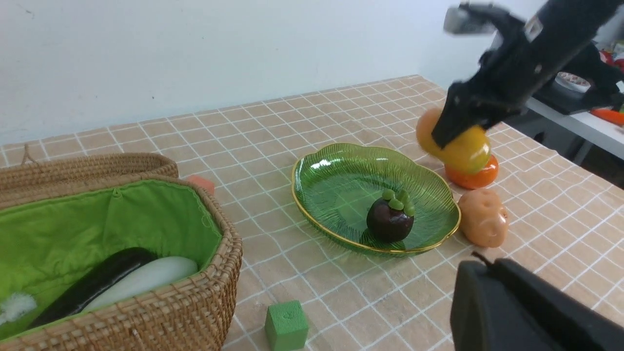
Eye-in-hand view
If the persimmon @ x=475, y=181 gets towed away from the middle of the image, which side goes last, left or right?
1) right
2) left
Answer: 2) left
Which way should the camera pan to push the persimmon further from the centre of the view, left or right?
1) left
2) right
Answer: 1) left
